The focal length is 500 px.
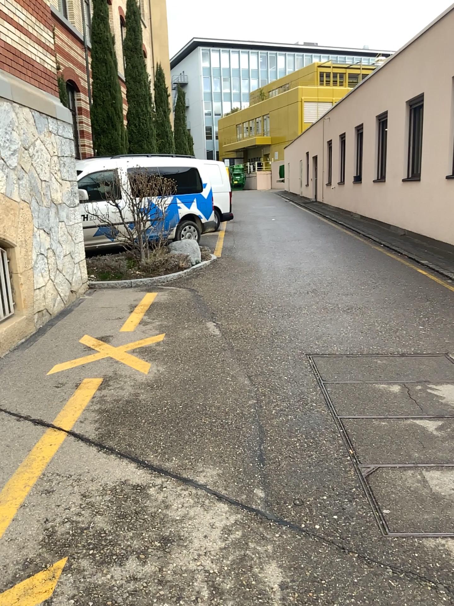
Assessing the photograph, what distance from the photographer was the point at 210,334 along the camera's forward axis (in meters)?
4.94

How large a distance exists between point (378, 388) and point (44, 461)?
230 centimetres

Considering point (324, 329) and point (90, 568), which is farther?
point (324, 329)

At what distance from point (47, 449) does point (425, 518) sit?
202 centimetres

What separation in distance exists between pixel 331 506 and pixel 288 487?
236 mm

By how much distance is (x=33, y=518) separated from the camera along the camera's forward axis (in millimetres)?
2273

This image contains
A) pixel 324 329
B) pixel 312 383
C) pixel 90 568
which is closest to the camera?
pixel 90 568

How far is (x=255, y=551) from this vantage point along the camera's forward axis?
2094mm

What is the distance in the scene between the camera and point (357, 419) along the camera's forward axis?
10.5 ft

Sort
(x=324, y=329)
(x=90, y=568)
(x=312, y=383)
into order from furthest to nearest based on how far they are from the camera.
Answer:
(x=324, y=329)
(x=312, y=383)
(x=90, y=568)

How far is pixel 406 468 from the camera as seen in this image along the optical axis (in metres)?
2.67

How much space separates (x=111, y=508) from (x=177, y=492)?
12.7 inches

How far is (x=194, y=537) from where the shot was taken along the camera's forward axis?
2.17 m

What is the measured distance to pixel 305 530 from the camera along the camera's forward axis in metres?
2.22

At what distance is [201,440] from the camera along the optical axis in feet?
9.75

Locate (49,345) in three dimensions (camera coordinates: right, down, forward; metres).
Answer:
(-1.63, 0.45, 4.64)

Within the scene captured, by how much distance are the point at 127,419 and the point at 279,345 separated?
1.77 meters

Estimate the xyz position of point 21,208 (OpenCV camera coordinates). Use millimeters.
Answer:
(-1943, -834, 4781)

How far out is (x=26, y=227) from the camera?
484cm

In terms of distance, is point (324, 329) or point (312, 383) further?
point (324, 329)

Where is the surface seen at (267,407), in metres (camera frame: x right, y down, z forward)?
(0.28, 0.75, 3.40)

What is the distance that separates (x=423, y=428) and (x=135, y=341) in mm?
2658
